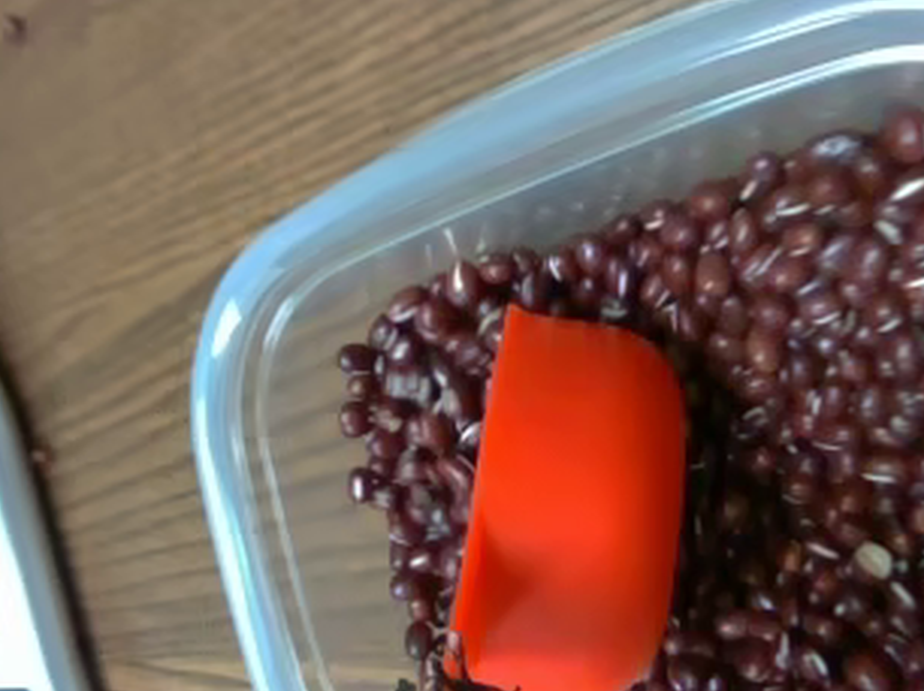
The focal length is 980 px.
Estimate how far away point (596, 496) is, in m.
0.14
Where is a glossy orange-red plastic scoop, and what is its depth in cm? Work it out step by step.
Location: (563, 598)
Edges: (474, 497), (677, 529)
Span in the image = sqrt((677 - 474)^2 + (529 - 497)^2) = 206 px
Actual span: about 3.2 cm
Distance from the camera = focal length * actual span / span in the image = 980 * 3.2 / 206 = 15.2 cm
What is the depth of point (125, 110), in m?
0.29
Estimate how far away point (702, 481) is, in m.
0.17
